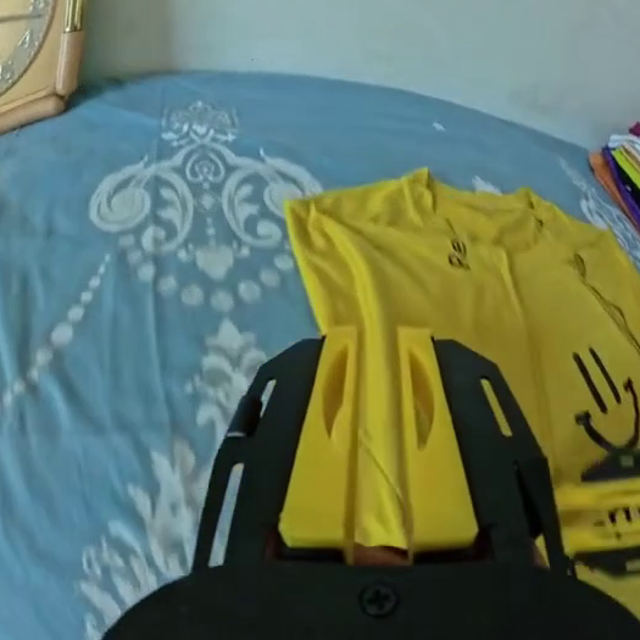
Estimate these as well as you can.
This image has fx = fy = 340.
- Measured from the camera, is the spot at (176, 445) farther than the spot at (427, 287)? Reply YES or NO.
- NO.
- Does the spot at (150, 446) appear deeper in the image than the spot at (391, 288)? Reply YES or NO.
- NO.
- quick q: the spot at (465, 71) farther from cam than the spot at (415, 234)? Reply YES or NO.
- YES.
- What's the camera's distance to the spot at (421, 305) (centimeters)? A rough figure will do.
- 38 cm.
